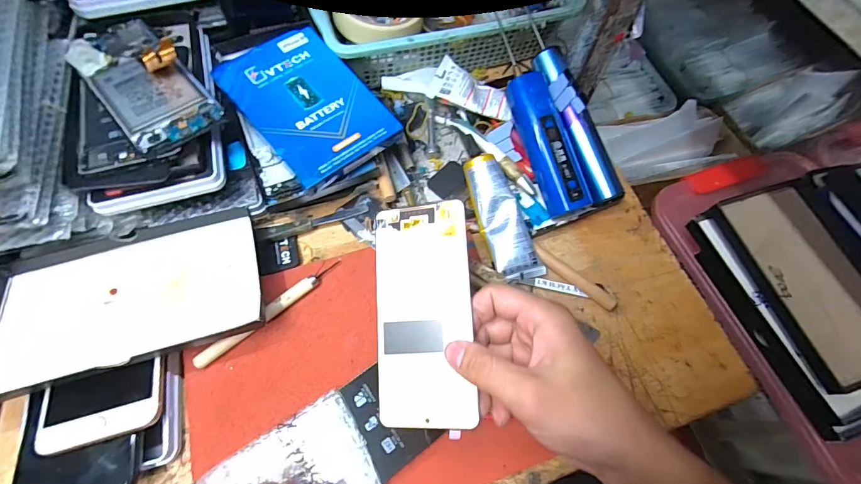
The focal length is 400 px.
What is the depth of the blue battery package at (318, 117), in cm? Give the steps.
Endpoints: (257, 46), (357, 160)
Actual size ≈ 13.0 cm
Size in pixels = √((357 - 257)² + (160 - 46)²) = 152 px
Distance = focal length × actual size / size in pixels = 400 × 13.0 / 152 = 34.2 cm
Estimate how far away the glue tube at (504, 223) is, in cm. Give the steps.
Endpoints: (476, 156), (524, 278)
Actual size ≈ 11.6 cm
Size in pixels = √((524 - 476)² + (278 - 156)²) = 131 px
Distance = focal length × actual size / size in pixels = 400 × 11.6 / 131 = 35.4 cm
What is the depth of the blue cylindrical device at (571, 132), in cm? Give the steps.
Endpoints: (536, 54), (599, 206)
Actual size ≈ 15.0 cm
Size in pixels = √((599 - 536)² + (206 - 54)²) = 165 px
Distance = focal length × actual size / size in pixels = 400 × 15.0 / 165 = 36.4 cm
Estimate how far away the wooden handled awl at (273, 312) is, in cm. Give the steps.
Endpoints: (193, 366), (339, 262)
Actual size ≈ 14.6 cm
Size in pixels = √((339 - 193)² + (366 - 262)²) = 179 px
Distance = focal length × actual size / size in pixels = 400 × 14.6 / 179 = 32.6 cm
